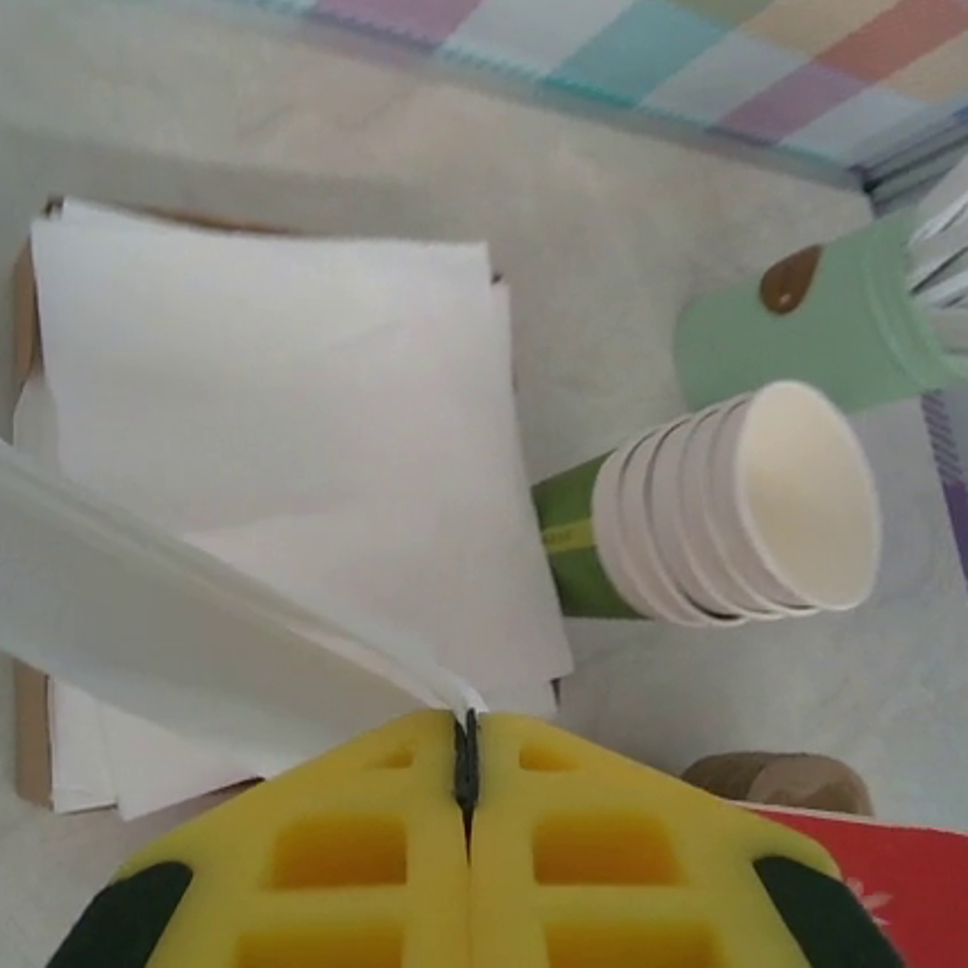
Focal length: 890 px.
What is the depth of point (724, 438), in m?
0.33
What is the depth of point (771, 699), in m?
0.56
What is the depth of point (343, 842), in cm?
7.0
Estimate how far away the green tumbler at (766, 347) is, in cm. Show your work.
Actual size ≈ 15.0 cm
Opposite edges: (680, 375), (914, 302)
Apparent size = sqrt((914 - 680)^2 + (375 - 302)^2) = 245 px
Distance = focal length * actual size / apparent size = 890 * 15.0 / 245 = 54.5 cm
